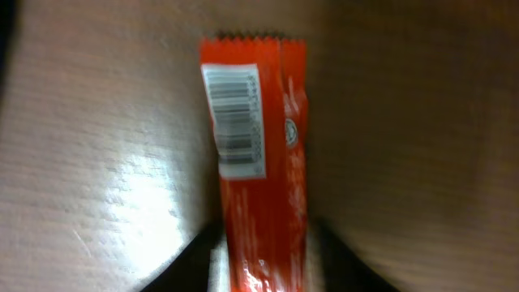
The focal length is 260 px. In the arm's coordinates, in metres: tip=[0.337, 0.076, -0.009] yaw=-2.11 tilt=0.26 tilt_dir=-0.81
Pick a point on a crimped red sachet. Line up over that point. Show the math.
Crimped red sachet: at (253, 67)
Where the gripper would land: (256, 241)
Gap right in the image ≈ -0.001 m
Gap up in the image ≈ 0.060 m
Image right, in the arm's axes = (cos(yaw), sin(yaw)) = (cos(-2.11), sin(-2.11)) = (-0.513, -0.858)
Image up, in the arm's axes = (-sin(yaw), cos(yaw)) = (0.858, -0.513)
Move = gap right × image right + gap up × image up = -0.001 × (-0.513, -0.858) + 0.060 × (0.858, -0.513) = (0.052, -0.030) m
Target = tip + move = (0.337, 0.076) + (0.052, -0.030) = (0.389, 0.046) m
Length of the move = √(0.052² + (-0.030)²) = 0.060 m
Lined up already (within 0.02 m)? 0.060 ≥ 0.02, so no
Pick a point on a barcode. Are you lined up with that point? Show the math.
Barcode: at (233, 90)
Where the gripper would land: (256, 241)
Gap right in the image ≈ -0.008 m
Gap up in the image ≈ 0.054 m
Image right, in the arm's axes = (cos(yaw), sin(yaw)) = (cos(-2.11), sin(-2.11)) = (-0.513, -0.858)
Image up, in the arm's axes = (-sin(yaw), cos(yaw)) = (0.858, -0.513)
Move = gap right × image right + gap up × image up = -0.008 × (-0.513, -0.858) + 0.054 × (0.858, -0.513) = (0.050, -0.021) m
Target = tip + move = (0.337, 0.076) + (0.050, -0.021) = (0.387, 0.055) m
Length of the move = √(0.050² + (-0.021)²) = 0.054 m
Lined up (within 0.02 m)? 0.054 ≥ 0.02, so no
